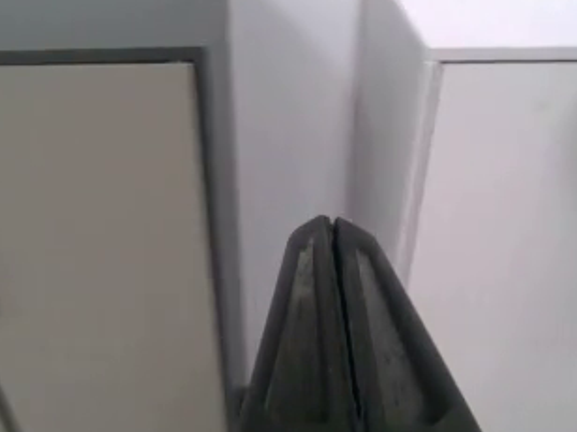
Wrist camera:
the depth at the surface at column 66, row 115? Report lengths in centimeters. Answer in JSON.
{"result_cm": 44.8}
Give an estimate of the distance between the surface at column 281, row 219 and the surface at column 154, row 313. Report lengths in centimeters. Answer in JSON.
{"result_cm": 31.8}
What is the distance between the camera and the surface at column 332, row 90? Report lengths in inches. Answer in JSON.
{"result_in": 29.2}
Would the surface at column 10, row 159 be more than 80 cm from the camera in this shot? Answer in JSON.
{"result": false}
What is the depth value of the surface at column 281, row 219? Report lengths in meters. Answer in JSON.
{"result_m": 0.843}
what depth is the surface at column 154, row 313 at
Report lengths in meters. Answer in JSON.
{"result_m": 0.558}
